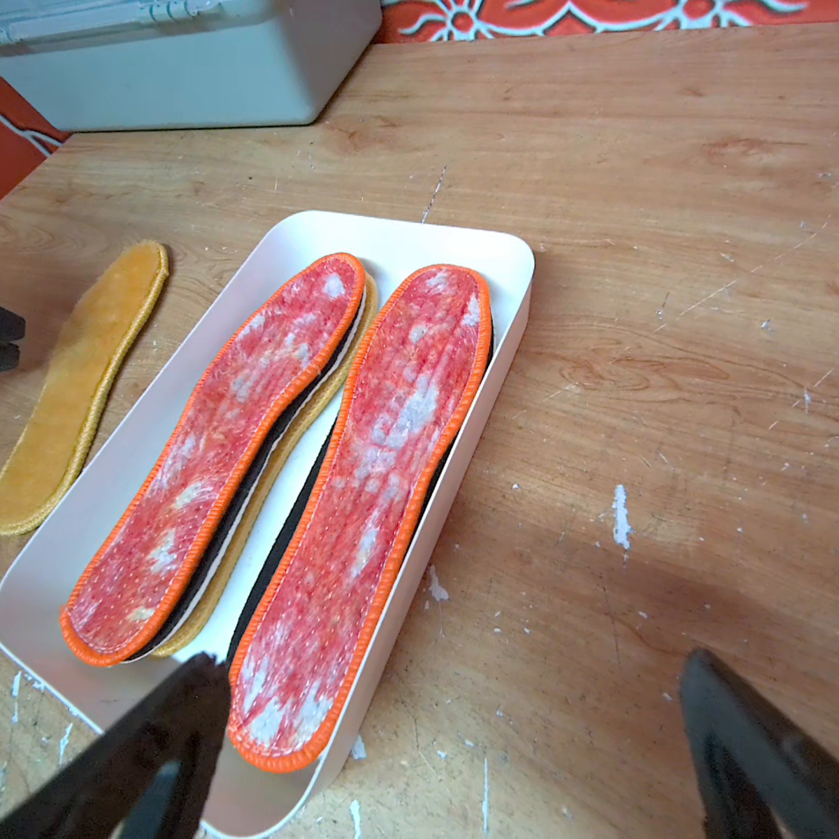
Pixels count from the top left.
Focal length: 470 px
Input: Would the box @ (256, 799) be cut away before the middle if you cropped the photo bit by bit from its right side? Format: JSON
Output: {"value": "no"}
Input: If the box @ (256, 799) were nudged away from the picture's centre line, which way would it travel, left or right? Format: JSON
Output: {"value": "left"}
